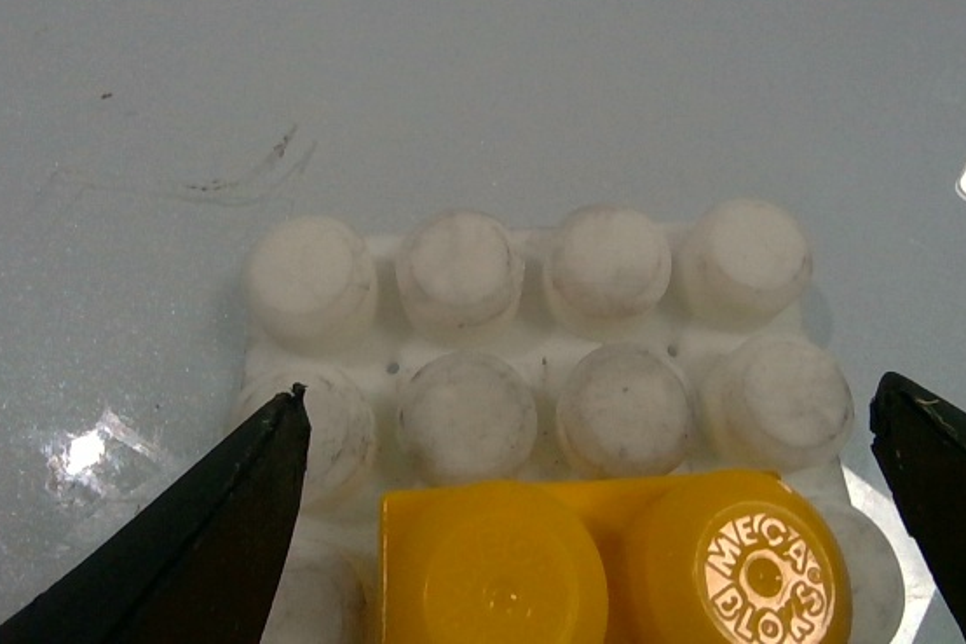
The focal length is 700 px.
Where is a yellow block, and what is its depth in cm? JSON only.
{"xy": [715, 555], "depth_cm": 8.6}
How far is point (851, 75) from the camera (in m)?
0.213
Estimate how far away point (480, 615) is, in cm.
8.1
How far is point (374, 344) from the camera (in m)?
0.151
